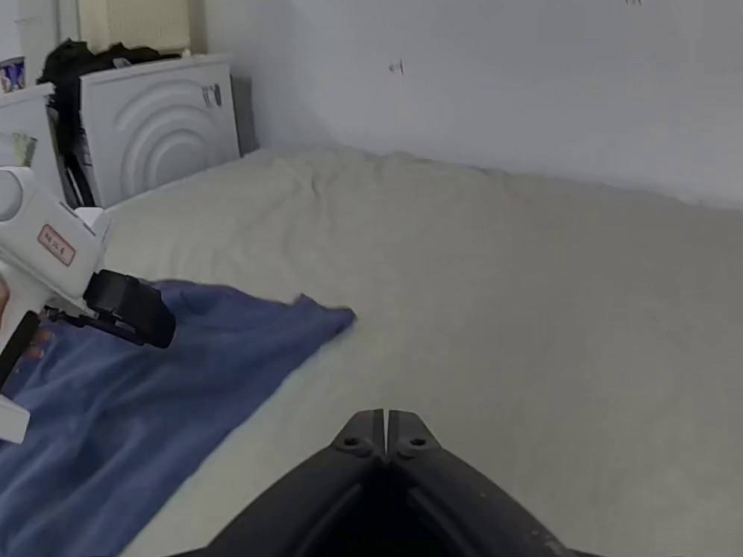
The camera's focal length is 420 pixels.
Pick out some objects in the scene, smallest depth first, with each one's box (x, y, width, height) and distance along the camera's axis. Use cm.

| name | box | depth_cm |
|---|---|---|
| black cloth | [37, 40, 142, 166] | 100.7 |
| white washing machine | [81, 54, 158, 153] | 110.3 |

